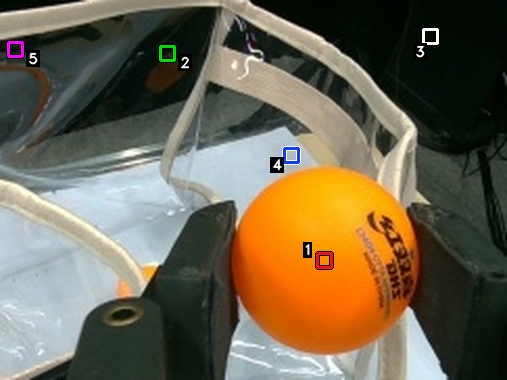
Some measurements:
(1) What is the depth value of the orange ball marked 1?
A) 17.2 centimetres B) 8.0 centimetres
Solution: B
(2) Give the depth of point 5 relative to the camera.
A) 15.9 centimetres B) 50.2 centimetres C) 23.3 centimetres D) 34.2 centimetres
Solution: C
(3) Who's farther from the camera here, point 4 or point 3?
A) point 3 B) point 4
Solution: A
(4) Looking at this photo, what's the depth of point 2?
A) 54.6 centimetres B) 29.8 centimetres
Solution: B
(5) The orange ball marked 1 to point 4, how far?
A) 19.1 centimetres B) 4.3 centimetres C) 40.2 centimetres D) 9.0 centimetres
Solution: C
